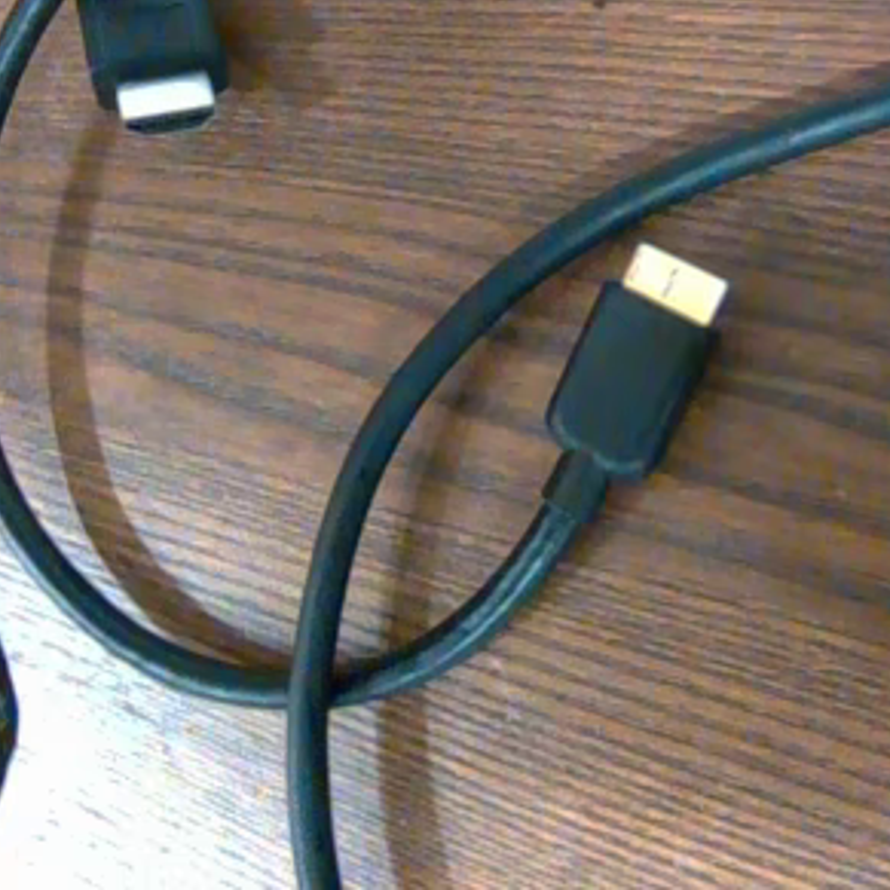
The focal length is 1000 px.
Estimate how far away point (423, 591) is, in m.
0.142
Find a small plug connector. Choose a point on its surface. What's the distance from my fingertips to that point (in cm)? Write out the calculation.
Where the fingertips would meet: pixel (497, 700), depth ≈ 9.5 cm
Small plug connector: pixel (157, 65), depth ≈ 15.4 cm
Ahead = object depth − fingertip depth = 15.4 − 9.5 = 5.9 cm
Right of the fingertips ≈ -5.3 cm
Down from the fingertips ≈ -7.7 cm
Straight-line distance = √(ahead² + right² + down²) = √(5.9² + (-5.3)² + (-7.7)²) = 11.1 cm
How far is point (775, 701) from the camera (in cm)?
12.2
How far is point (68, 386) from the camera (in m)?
0.172
